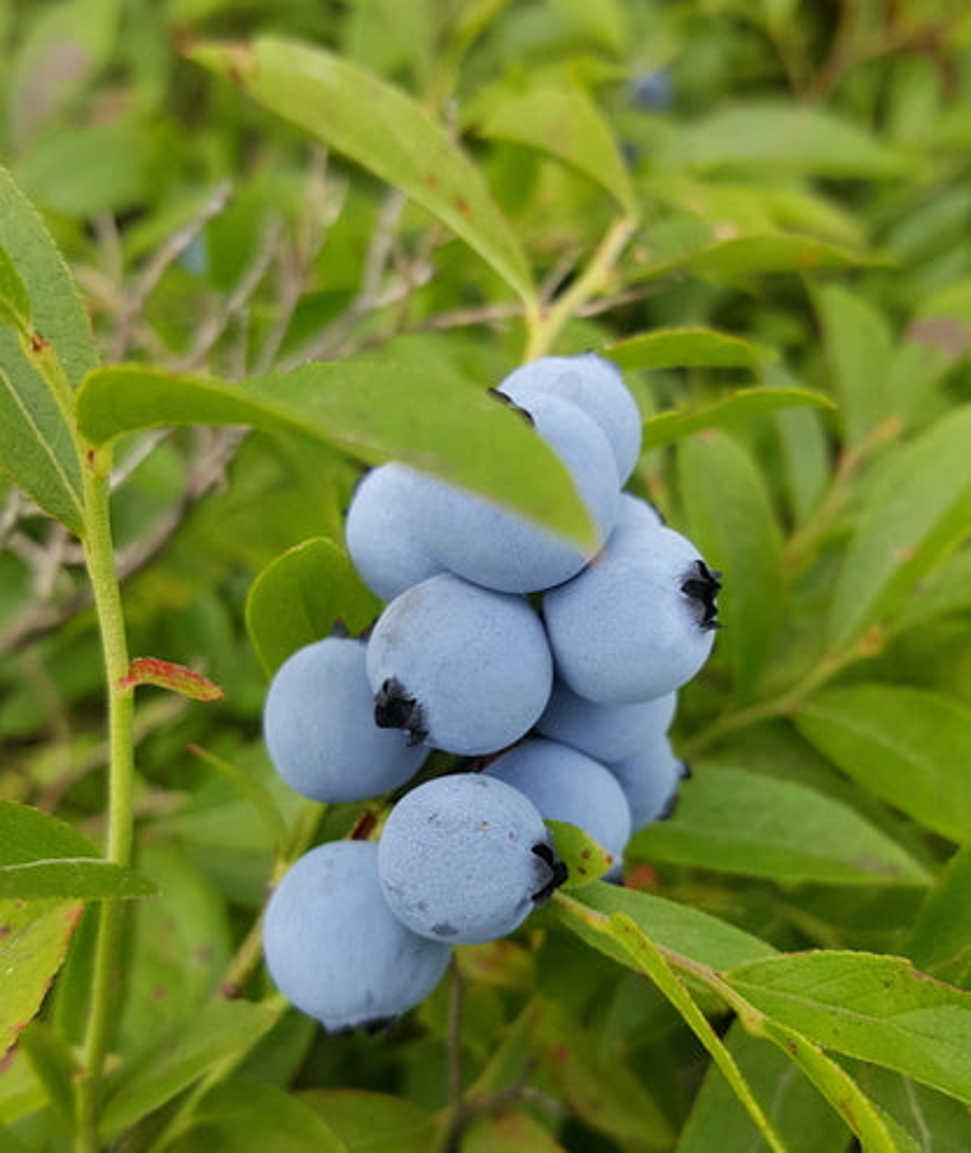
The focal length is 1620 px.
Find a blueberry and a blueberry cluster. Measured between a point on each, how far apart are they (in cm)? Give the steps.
Blueberry: at (512, 535), depth ~ 8.0 cm
Blueberry cluster: at (484, 703), depth ~ 8.2 cm
Offset in the image plane ~ 0.9 cm
Depth offset = 8.2 - 8.0 = 0.2 cm
Total distance = sqrt(offset in the image plane**2 + depth offset**2) = sqrt(0.9**2 + 0.2**2) = 0.9 cm
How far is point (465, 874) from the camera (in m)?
0.082
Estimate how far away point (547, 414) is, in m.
0.082
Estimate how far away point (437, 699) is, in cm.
8.2
